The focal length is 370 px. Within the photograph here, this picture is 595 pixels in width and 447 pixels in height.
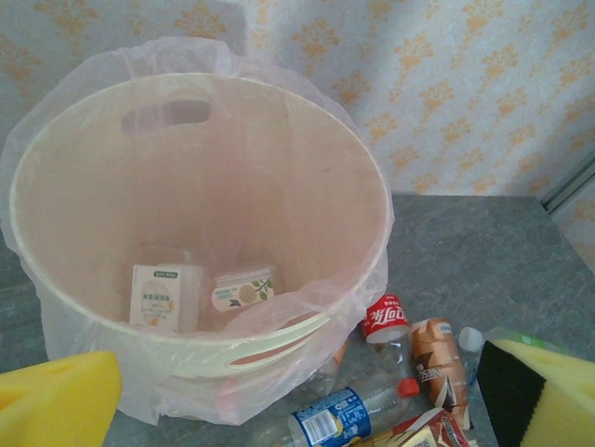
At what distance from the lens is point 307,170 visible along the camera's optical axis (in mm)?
381

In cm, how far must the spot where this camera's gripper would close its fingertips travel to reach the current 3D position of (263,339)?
10.7

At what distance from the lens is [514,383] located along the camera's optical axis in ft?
0.257

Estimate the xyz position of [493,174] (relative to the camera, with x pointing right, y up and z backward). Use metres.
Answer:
(0.410, 0.102, -0.743)

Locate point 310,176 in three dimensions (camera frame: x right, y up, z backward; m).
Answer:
(0.019, 0.050, -0.381)

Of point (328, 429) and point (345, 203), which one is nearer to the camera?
point (345, 203)

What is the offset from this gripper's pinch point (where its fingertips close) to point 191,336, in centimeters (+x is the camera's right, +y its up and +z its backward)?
(-5.4, -2.4, -9.6)

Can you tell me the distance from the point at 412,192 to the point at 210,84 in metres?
0.516

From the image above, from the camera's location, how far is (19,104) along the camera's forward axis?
46.8 centimetres

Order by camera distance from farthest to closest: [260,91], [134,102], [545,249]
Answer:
[545,249]
[260,91]
[134,102]

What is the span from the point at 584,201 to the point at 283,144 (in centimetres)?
74.4

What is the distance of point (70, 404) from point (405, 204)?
27.85 inches

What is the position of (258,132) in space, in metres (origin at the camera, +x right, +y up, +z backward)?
(-0.035, 0.095, -0.380)

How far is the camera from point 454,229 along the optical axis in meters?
0.707

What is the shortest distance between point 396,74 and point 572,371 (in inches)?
20.61

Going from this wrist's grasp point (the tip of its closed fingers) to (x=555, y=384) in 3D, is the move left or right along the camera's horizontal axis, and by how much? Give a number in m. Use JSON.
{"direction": "right", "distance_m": 0.047}

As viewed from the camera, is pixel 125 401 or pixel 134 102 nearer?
pixel 125 401

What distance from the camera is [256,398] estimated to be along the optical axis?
245 millimetres

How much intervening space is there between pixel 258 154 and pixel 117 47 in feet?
0.727

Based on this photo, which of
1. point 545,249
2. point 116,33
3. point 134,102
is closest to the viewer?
point 134,102

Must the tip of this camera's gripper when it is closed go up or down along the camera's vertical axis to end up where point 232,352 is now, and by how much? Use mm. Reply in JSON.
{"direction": "down", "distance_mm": 35}

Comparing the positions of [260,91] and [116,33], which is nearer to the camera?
[260,91]

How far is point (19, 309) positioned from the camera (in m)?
0.464

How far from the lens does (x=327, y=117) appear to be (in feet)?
1.106

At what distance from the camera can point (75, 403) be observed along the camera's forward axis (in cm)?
7.8

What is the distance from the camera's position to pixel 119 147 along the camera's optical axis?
336 mm

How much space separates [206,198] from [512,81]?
0.503 meters
